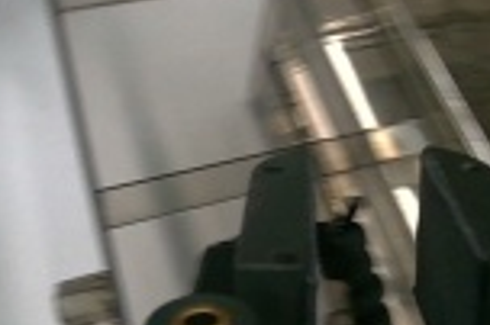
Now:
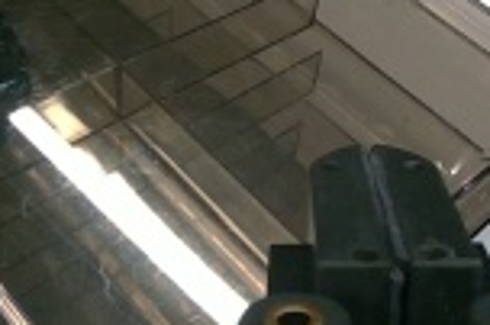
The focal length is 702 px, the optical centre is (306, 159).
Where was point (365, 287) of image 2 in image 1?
on the gripper
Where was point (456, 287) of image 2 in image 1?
on the gripper
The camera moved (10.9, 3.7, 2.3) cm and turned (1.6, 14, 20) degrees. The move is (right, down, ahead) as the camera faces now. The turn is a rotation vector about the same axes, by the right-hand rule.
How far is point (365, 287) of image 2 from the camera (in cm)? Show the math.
Match in image 1: it moves with the camera, so can't triangulate
Estimated depth ~ 8.1 cm
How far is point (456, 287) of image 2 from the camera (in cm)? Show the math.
Match in image 1: it moves with the camera, so can't triangulate
Estimated depth ~ 8.0 cm
